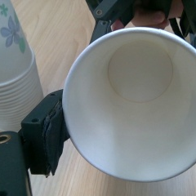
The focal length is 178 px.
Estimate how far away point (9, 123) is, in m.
0.21
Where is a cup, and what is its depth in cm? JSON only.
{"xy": [139, 106], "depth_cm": 14.5}
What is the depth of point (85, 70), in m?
0.09
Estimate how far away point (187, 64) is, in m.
0.09
